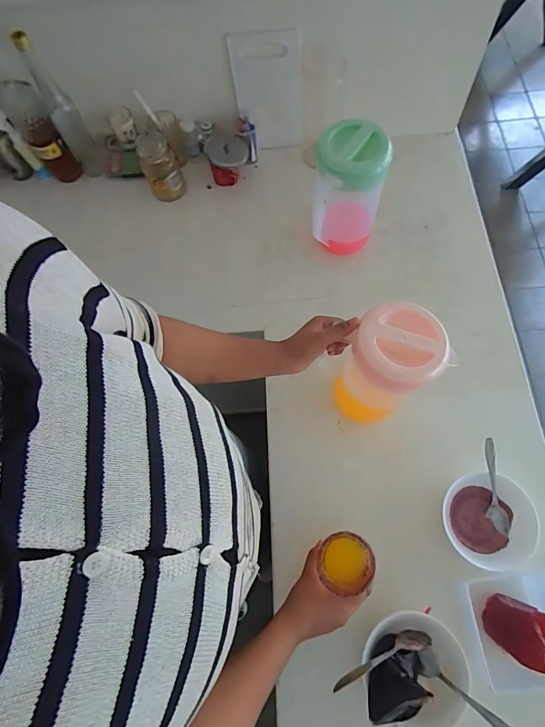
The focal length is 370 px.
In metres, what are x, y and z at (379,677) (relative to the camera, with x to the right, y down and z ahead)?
(0.155, 0.453, 0.507)

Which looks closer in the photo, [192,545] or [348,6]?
[192,545]

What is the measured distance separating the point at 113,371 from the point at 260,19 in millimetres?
791

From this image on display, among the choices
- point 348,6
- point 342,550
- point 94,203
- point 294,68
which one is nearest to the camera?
point 342,550

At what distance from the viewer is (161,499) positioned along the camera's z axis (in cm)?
24.5

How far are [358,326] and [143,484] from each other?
0.36 m

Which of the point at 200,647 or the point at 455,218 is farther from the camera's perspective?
the point at 455,218

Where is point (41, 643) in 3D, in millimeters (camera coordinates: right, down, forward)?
(-108, 133, 176)

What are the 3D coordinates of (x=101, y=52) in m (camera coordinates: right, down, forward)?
(-0.327, -0.598, 0.773)

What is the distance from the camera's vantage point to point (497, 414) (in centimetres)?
65.0

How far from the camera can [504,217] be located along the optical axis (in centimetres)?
171.5

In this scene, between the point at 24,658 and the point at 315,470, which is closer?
the point at 24,658

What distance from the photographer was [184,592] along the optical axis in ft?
0.77

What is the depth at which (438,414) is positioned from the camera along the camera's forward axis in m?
0.68

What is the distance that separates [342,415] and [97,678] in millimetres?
554

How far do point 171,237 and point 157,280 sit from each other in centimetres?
12.7

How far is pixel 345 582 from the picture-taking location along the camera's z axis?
1.650 ft

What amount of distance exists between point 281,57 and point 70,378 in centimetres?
82.8

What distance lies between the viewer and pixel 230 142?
0.85m

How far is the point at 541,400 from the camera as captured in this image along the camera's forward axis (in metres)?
1.39

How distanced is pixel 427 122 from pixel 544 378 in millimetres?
1095

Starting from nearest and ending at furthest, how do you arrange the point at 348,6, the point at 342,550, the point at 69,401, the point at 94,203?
1. the point at 69,401
2. the point at 342,550
3. the point at 348,6
4. the point at 94,203

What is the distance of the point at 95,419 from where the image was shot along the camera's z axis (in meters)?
0.23
